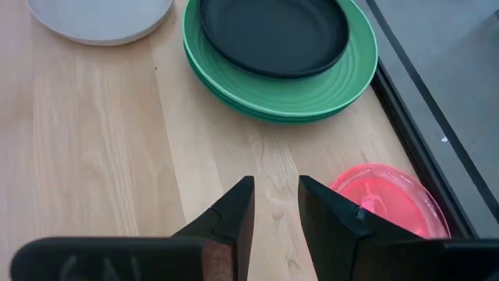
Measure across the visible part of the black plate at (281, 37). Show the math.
True size: about 17.7 cm
Edges: (207, 39), (348, 39)
Size in pixels = 348 - 207 = 141 px
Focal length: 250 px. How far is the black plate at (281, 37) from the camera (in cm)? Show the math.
Depth = focal length * true size / size in pixels = 250 * 17.7 / 141 = 31.4 cm
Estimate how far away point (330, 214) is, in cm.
7.1
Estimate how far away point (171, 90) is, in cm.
32.3
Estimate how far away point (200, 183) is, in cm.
28.4
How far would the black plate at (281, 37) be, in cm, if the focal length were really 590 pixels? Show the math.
Depth = focal length * true size / size in pixels = 590 * 17.7 / 141 = 74.1 cm
